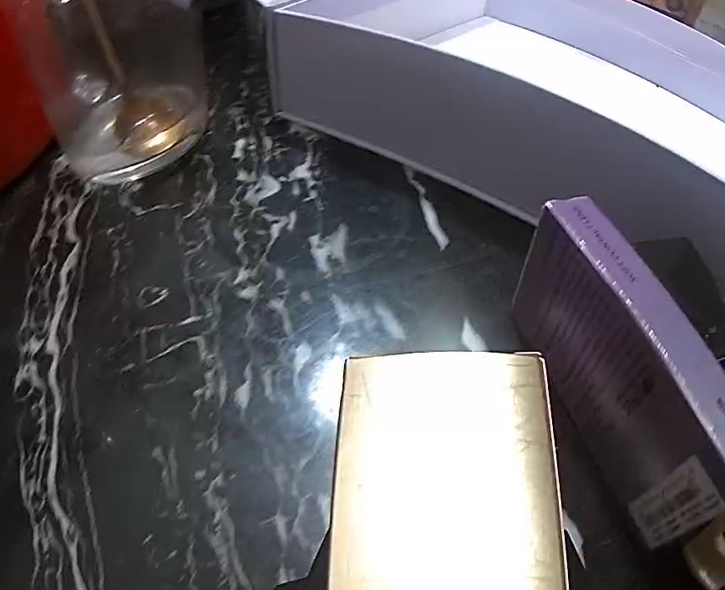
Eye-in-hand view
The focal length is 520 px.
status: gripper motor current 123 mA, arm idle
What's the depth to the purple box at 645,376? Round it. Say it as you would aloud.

Ten centimetres.

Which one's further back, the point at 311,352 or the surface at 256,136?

The surface at 256,136.

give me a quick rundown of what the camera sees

A dark marbled surface with white veining holds a clear glass container at the upper left and a pale lavender open box along the top right. A smaller purple carton with a barcode label stands on the right, and a shiny gold flat-faced object sticks up from the bottom edge. Part of something red shows at the left edge.

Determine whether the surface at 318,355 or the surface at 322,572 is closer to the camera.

The surface at 322,572.

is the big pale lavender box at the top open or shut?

open at the top

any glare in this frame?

Yes, there's strong glare on the gold surface and a bright reflection on the dark countertop.

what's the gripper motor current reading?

The gripper motor current is 123 mA.

